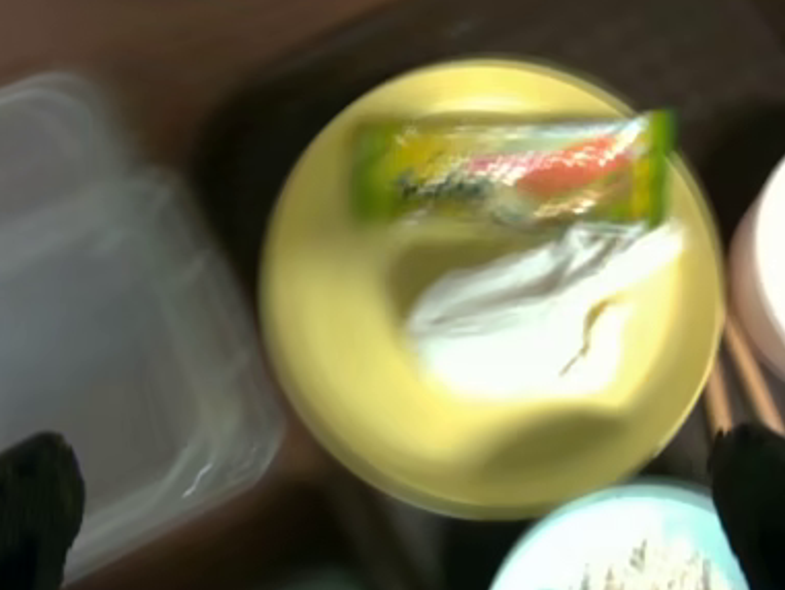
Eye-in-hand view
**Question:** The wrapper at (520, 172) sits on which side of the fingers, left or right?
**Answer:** right

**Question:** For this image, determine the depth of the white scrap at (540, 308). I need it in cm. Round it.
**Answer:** 26

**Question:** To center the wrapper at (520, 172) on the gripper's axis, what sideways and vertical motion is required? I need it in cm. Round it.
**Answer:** right by 6 and down by 3

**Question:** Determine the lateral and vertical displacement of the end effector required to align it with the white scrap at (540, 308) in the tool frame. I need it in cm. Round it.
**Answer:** right by 6 and down by 7

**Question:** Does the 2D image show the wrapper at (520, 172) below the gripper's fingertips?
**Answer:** no

